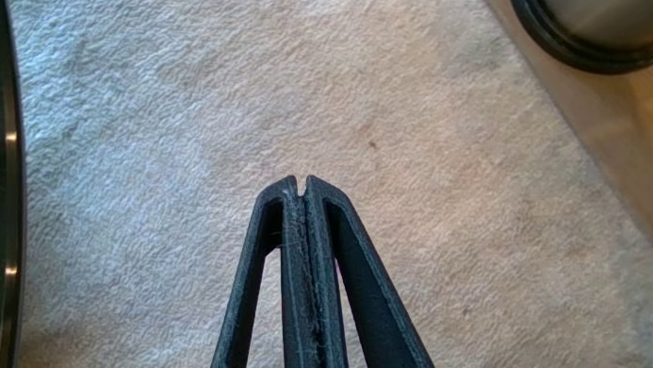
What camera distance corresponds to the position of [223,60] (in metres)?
0.698

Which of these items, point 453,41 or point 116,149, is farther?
point 453,41

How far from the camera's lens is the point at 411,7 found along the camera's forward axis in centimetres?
74.2

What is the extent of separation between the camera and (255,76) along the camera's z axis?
699 millimetres

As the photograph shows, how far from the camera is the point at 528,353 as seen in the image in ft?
2.244

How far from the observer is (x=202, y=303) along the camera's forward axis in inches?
25.23

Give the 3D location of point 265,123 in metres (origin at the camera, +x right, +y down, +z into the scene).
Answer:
(-0.070, -0.066, 0.691)

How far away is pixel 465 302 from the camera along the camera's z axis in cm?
68.5

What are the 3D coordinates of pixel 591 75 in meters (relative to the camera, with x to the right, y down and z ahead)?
(0.298, -0.122, 0.761)

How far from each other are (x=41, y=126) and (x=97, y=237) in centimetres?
13.7

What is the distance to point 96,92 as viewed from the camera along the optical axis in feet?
2.194

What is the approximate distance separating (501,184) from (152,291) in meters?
0.400

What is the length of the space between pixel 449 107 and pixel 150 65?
1.109ft

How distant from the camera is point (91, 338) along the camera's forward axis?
0.615 m

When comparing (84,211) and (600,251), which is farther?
(600,251)

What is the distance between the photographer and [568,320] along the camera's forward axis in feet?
2.289

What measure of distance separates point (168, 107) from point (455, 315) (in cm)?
38.6

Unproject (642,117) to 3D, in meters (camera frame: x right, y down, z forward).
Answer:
(0.354, -0.073, 0.760)

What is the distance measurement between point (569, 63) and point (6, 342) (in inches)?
27.54

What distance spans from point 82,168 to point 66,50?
136mm
